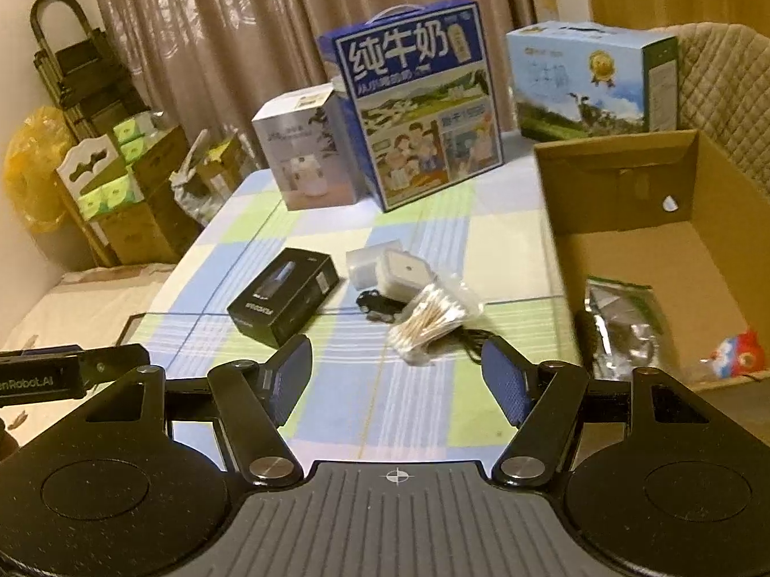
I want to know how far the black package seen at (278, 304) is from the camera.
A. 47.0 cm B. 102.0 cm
A.

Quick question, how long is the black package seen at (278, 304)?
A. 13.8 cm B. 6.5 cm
A.

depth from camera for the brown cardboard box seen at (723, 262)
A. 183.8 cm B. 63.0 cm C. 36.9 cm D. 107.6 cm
C.

